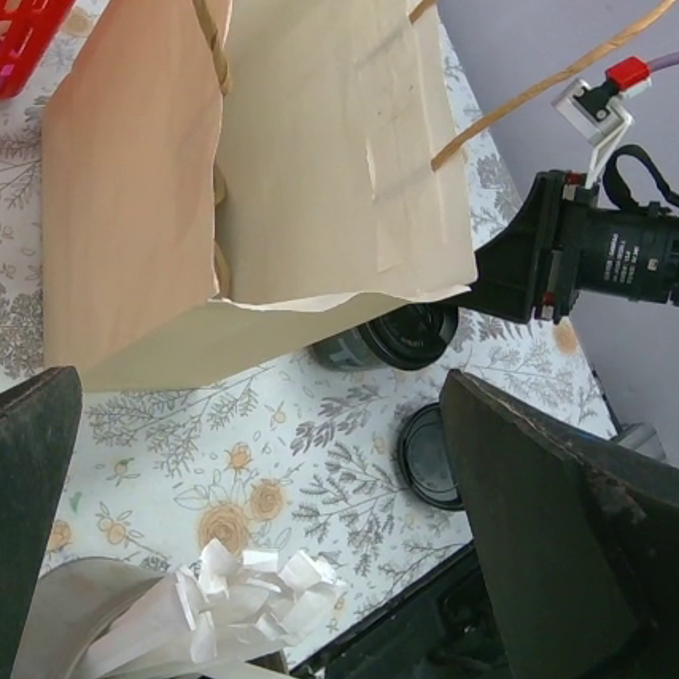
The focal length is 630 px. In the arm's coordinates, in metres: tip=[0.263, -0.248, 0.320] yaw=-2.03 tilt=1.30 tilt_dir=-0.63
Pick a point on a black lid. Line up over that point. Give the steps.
Black lid: at (423, 446)
Spot straight below the gripper: (19, 486)
Offset right in the picture ≈ 0.325 m
Offset up in the picture ≈ 0.049 m
Picture right, in the arm's axes = (cos(yaw), sin(yaw)) = (cos(-2.03), sin(-2.03)) = (-0.443, -0.896)
Picture up, in the arm's axes = (-sin(yaw), cos(yaw)) = (0.896, -0.443)
Move = offset right × picture right + offset up × picture up = 0.325 × (-0.443, -0.896) + 0.049 × (0.896, -0.443) = (-0.100, -0.313) m
Target = tip + move = (0.263, -0.248) + (-0.100, -0.313) = (0.163, -0.561) m
Length of the move = √((-0.100)² + (-0.313)²) = 0.329 m
Lined up to begin with (within 0.02 m)? 0.329 ≥ 0.02, so no
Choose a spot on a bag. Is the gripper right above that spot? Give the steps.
Bag: at (341, 228)
Spot straight below the gripper: (19, 486)
Offset right in the picture ≈ 0.107 m
Offset up in the picture ≈ 0.120 m
Picture right, in the arm's axes = (cos(yaw), sin(yaw)) = (cos(-2.03), sin(-2.03)) = (-0.443, -0.896)
Picture up, in the arm's axes = (-sin(yaw), cos(yaw)) = (0.896, -0.443)
Move = offset right × picture right + offset up × picture up = 0.107 × (-0.443, -0.896) + 0.120 × (0.896, -0.443) = (0.060, -0.149) m
Target = tip + move = (0.263, -0.248) + (0.060, -0.149) = (0.323, -0.397) m
Length of the move = √(0.060² + (-0.149)²) = 0.161 m
Lined up (within 0.02 m)? 0.161 ≥ 0.02, so no
